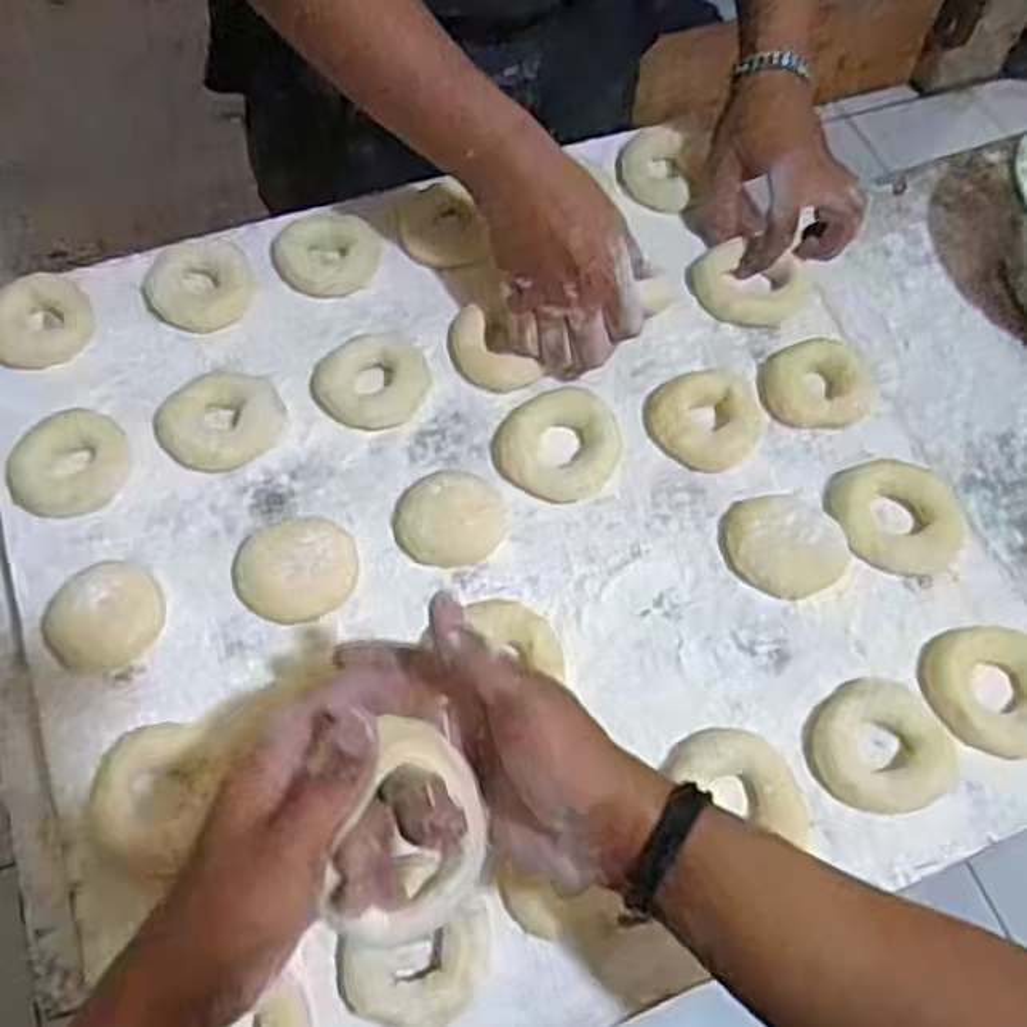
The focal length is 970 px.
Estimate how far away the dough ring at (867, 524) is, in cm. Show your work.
Edge pixels: (825, 509), (962, 509)
Real size: about 8.6 cm
Size in pixels = 962 - 825 = 137 px
Distance = focal length * real size / size in pixels = 970 * 8.6 / 137 = 60.9 cm
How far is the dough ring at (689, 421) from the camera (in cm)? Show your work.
Edge pixels: (643, 421), (763, 421)
Real size: about 7.9 cm
Size in pixels = 763 - 643 = 120 px
Distance = focal length * real size / size in pixels = 970 * 7.9 / 120 = 63.9 cm
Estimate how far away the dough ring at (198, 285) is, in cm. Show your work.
Edge pixels: (142, 285), (255, 285)
Real size: about 7.8 cm
Size in pixels = 255 - 142 = 113 px
Distance = focal length * real size / size in pixels = 970 * 7.8 / 113 = 67.0 cm
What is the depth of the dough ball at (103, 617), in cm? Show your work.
Edge pixels: (41, 618), (165, 617)
Real size: about 7.1 cm
Size in pixels = sqrt((165 - 41)^2 + (618 - 617)^2) = 124 px
Distance = focal length * real size / size in pixels = 970 * 7.1 / 124 = 55.5 cm
